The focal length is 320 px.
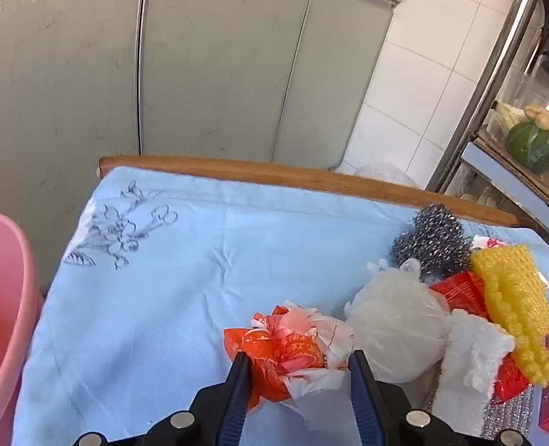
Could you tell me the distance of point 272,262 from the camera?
0.211m

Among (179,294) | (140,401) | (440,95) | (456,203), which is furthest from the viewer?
(440,95)

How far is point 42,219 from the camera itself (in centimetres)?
52.6

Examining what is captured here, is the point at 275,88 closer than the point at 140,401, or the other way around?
the point at 140,401

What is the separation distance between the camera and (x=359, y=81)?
970 millimetres

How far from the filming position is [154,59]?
0.518 meters

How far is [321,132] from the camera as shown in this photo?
3.350ft

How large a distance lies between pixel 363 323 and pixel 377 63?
1.054 m

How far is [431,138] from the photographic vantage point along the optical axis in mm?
917

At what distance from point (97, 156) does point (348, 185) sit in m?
0.506

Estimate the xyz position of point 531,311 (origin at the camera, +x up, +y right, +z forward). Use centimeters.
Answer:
(-5.3, 17.8, 16.2)

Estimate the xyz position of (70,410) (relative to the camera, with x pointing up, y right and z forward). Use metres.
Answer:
(-0.084, -0.103, 0.111)

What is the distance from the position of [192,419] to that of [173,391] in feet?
0.256

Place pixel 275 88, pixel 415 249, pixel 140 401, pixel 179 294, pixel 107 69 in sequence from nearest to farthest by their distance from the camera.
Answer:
pixel 140 401
pixel 179 294
pixel 415 249
pixel 107 69
pixel 275 88

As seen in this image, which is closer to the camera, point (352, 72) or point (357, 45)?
point (357, 45)

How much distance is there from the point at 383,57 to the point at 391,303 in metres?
1.039

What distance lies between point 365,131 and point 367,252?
970 millimetres

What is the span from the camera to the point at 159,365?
14.4cm

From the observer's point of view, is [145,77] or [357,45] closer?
[145,77]

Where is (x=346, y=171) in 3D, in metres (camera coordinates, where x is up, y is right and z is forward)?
(0.211, 0.280, 1.232)

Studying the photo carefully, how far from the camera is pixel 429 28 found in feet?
2.528

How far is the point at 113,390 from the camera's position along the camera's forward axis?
0.419ft

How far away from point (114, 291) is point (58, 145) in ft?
1.550
